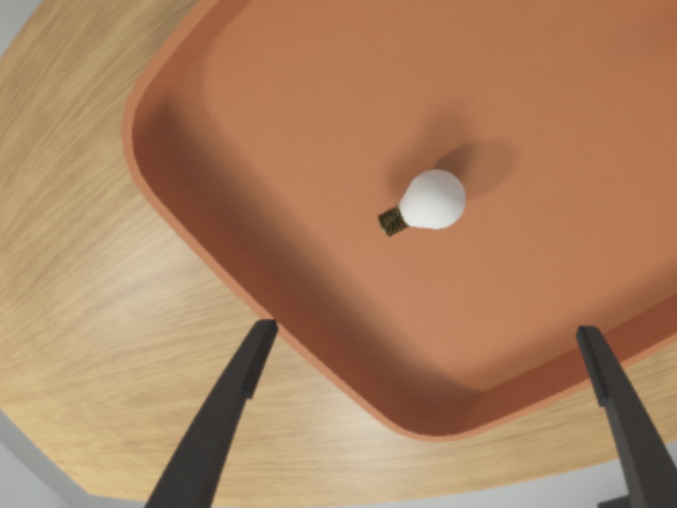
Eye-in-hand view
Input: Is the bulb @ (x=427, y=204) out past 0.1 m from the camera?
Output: Yes.
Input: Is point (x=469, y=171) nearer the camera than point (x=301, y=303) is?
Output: Yes.
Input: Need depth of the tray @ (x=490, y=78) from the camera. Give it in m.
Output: 0.184
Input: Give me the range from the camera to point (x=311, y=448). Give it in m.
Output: 0.372
